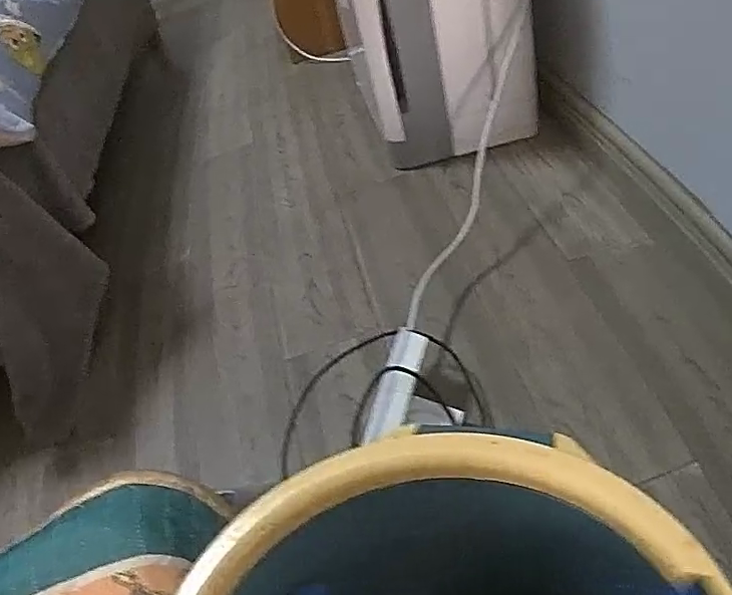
Input: Could you estimate how far the spot at (641, 532) is from the camera? In m, please.
Output: Around 0.216m.
Input: Tell me how far into the scene the spot at (420, 288) sits, measured from the camera. In m, please.
Output: About 0.739m.
Input: State how much farther from the camera the spot at (302, 181) is than the spot at (287, 416). In m, please.
Output: Roughly 0.348m.
Input: Are the camera and the spot at (726, 252) separated by more than 0.3m? Yes or no?
Output: yes
Input: Does the spot at (355, 442) or the spot at (278, 243) sit farther from the camera?
Output: It would be the spot at (278, 243).
Input: distance from the spot at (420, 288) to the spot at (302, 181)? In m, please.
Output: They're about 0.363m apart.
